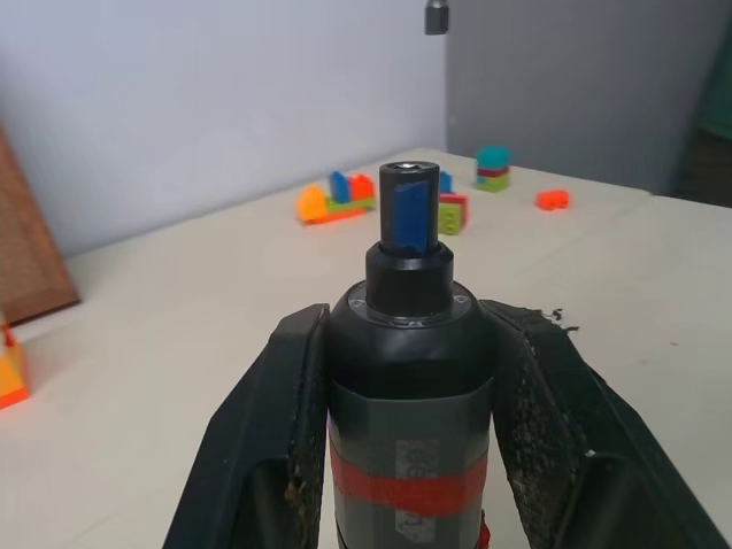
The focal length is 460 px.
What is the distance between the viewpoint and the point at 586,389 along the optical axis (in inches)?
2.55

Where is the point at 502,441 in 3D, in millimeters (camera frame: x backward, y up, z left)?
(-84, -31, -25)

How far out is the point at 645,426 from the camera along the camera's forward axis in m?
0.063

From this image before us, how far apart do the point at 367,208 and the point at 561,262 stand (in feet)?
0.820

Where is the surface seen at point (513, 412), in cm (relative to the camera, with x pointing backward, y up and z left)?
(-7.7, -2.4, -2.5)

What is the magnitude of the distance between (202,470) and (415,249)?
47 millimetres

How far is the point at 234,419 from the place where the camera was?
0.065 m

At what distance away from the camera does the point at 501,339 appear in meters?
0.083

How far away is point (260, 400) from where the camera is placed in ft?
0.217

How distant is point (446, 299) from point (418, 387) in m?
0.016

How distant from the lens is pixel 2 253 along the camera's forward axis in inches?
16.97

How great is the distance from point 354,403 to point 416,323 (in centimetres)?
1.8

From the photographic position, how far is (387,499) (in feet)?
0.278

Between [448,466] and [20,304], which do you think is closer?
[448,466]

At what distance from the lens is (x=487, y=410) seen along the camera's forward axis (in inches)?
3.35

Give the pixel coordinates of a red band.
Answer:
[410,489]

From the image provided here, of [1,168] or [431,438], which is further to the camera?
[1,168]
